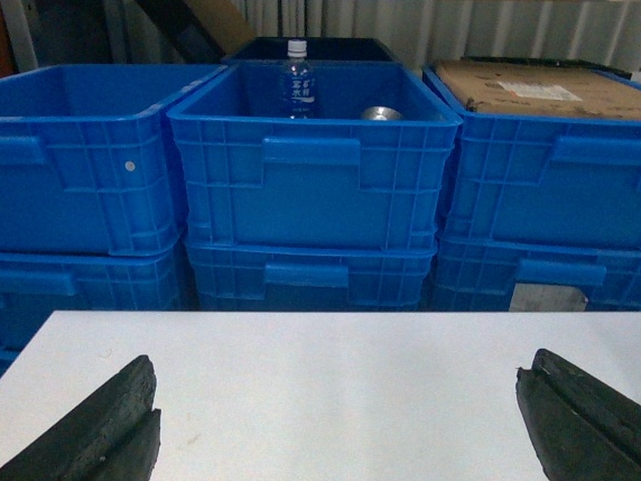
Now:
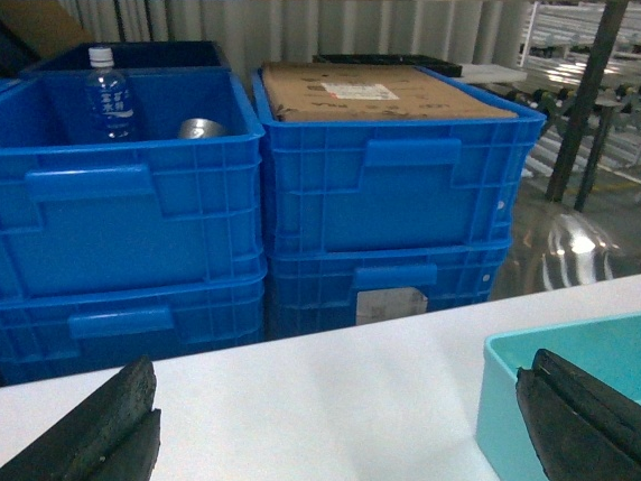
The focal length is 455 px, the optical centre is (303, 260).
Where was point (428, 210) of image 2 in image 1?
[606, 210]
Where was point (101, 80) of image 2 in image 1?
[293, 68]
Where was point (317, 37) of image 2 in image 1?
[466, 39]
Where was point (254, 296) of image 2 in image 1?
[422, 270]
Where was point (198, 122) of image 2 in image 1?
[380, 110]
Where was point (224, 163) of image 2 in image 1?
[425, 144]
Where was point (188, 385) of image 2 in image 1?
[365, 336]
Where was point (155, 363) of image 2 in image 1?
[334, 314]
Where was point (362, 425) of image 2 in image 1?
hidden
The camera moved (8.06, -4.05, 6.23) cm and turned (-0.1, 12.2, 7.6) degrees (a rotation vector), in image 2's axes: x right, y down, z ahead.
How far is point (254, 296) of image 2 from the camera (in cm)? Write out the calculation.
In image 1: (422, 270)
Lens distortion: small
Without the rotation = (422, 270) rotated by (0.1, -12.2, -7.6) degrees = (323, 260)
Shift in x = 323 − 254 = 69 px
Pixels from centre = 323 − 303 = 20 px
Depth = (focal length × move right − pixels from centre × move ahead) / shift = (455 × 8.06 − 20 × 6.23) / 69 = (3667.3 − 124.6) / 69 = 3542.7 / 69 = 51.3 cm
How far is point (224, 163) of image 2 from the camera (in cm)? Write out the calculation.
In image 1: (425, 144)
Lens distortion: small
Without the rotation = (425, 144) rotated by (0.1, -12.2, -7.6) degrees = (310, 138)
Shift in x = 310 − 224 = 86 px
Pixels from centre = 310 − 303 = 7 px
Depth = (focal length × move right − pixels from centre × move ahead) / shift = (455 × 8.06 − 7 × 6.23) / 86 = (3667.3 − 43.61) / 86 = 3623.69 / 86 = 42.1 cm
